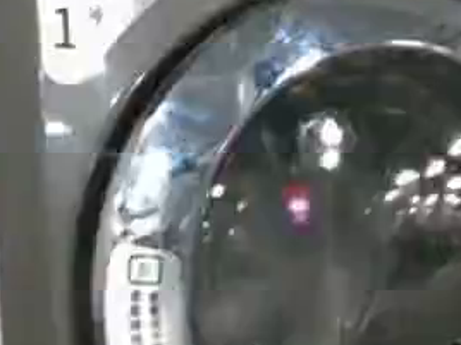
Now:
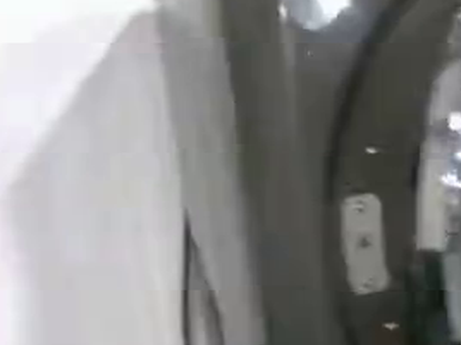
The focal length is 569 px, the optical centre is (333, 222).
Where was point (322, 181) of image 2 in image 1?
[75, 236]
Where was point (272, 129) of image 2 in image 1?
[22, 180]
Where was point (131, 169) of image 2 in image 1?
hidden
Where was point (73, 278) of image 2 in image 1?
out of view
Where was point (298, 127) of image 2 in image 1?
[47, 180]
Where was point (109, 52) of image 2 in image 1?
hidden
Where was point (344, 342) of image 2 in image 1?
out of view
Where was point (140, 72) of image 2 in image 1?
hidden
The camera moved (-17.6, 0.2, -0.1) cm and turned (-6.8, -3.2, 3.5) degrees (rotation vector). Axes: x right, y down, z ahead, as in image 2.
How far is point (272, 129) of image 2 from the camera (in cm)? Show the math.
Same point in image 1: (22, 180)
Lens distortion: small
Corrected for the turn = (22, 180) rotated by (6.8, 3.2, -3.5) degrees = (54, 131)
Shift in x = 54 − 272 = -218 px
Pixels from centre = 54 − 333 = -279 px
Depth = (focal length × move right − pixels from centre × move ahead) ÷ shift = (569 × (-17.6) − (-279) × (-0.1)) ÷ (-218) = (-10014.4 − 27.9) ÷ (-218) = -10042.3 ÷ (-218) = 46.1 cm
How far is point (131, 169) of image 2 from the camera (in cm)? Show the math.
Same point in image 1: hidden, so can't triangulate
Depth by eye ≈ 122.8 cm
